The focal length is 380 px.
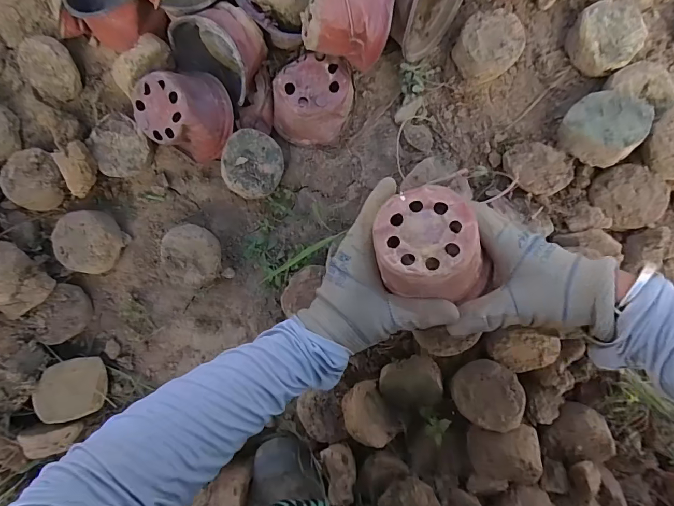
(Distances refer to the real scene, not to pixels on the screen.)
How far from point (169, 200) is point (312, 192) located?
181mm

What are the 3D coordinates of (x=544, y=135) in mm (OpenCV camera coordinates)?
(238, -137, 470)

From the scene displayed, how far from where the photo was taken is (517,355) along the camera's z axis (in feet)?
1.451

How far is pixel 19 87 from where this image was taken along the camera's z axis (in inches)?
17.76

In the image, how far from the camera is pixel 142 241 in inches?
18.59

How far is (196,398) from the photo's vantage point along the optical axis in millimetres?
269

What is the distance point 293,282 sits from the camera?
0.444 m

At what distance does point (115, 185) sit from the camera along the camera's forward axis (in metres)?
0.462

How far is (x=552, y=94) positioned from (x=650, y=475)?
471mm

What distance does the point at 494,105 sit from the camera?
0.469 metres

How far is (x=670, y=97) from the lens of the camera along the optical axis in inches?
17.57

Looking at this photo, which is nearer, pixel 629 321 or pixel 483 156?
pixel 629 321

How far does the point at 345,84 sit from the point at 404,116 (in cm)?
8.5

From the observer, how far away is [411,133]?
17.63 inches

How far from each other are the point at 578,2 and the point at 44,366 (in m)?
0.761

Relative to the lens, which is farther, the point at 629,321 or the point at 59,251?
the point at 59,251

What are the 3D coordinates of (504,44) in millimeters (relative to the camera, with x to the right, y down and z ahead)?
(177, -223, 430)

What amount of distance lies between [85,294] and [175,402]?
0.291 m

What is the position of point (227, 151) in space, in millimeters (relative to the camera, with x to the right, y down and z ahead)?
(-124, -114, 422)

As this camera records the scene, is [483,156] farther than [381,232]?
Yes

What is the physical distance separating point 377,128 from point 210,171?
0.210 meters
